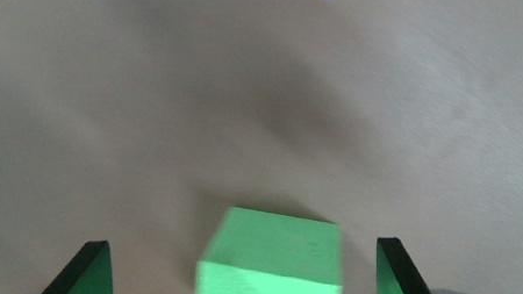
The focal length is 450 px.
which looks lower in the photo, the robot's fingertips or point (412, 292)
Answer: point (412, 292)
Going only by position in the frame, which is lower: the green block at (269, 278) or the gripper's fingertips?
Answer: the green block at (269, 278)
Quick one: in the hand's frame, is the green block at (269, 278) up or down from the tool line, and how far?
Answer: down 29mm
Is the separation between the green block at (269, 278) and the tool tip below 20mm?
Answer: nope
